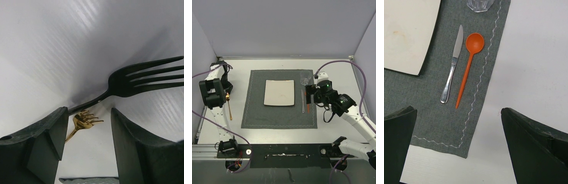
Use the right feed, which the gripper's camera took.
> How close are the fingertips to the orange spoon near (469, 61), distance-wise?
approx. 21.5 cm
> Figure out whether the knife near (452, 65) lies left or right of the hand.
left
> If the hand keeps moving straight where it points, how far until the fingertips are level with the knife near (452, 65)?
approx. 18.9 cm
